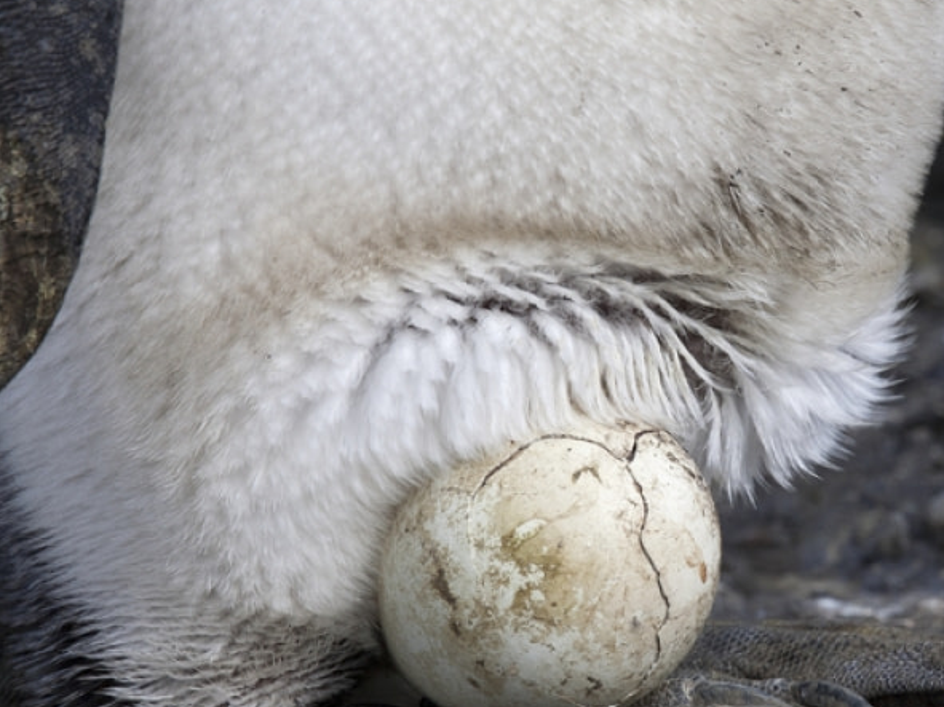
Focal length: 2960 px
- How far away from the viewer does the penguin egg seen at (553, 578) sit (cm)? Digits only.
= 64
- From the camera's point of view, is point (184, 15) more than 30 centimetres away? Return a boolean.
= true
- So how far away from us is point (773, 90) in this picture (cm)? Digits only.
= 66
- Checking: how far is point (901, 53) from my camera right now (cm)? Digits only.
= 68
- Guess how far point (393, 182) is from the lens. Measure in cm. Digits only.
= 64
